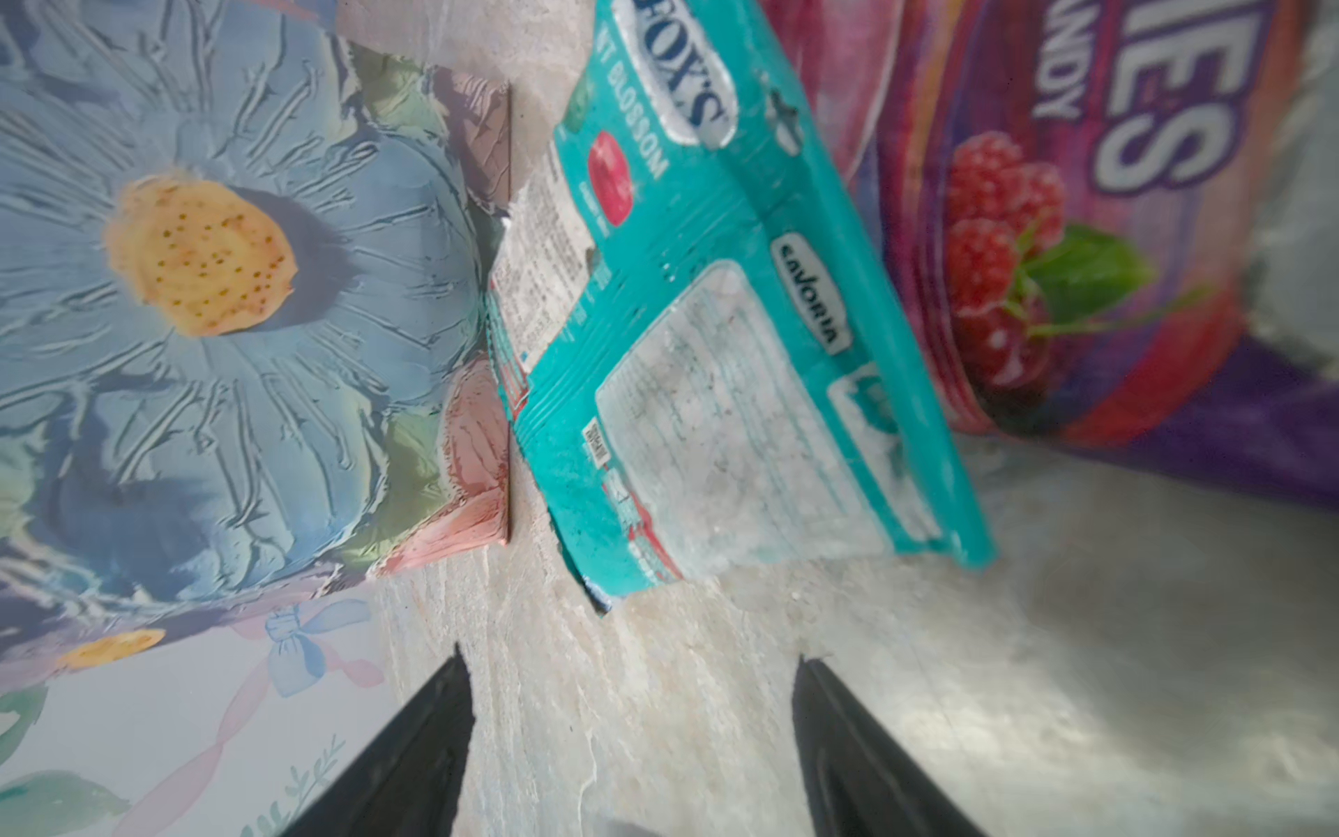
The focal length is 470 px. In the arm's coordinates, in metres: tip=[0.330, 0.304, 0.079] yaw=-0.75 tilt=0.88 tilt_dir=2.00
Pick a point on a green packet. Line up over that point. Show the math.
Green packet: pixel (718, 393)
Going straight down, the gripper lands at: (791, 577)
Gap right in the image ≈ 0.002 m
Gap up in the image ≈ 0.054 m
Image right, in the arm's axes = (cos(yaw), sin(yaw)) = (cos(-0.75), sin(-0.75)) = (0.732, -0.682)
Image up, in the arm's axes = (-sin(yaw), cos(yaw)) = (0.682, 0.732)
Move = gap right × image right + gap up × image up = 0.002 × (0.732, -0.682) + 0.054 × (0.682, 0.732) = (0.038, 0.038) m
Goal = tip + move = (0.330, 0.304) + (0.038, 0.038) = (0.368, 0.342) m
Distance to move = √(0.038² + 0.038²) = 0.054 m
Already lined up (within 0.02 m)? 0.054 ≥ 0.02, so no
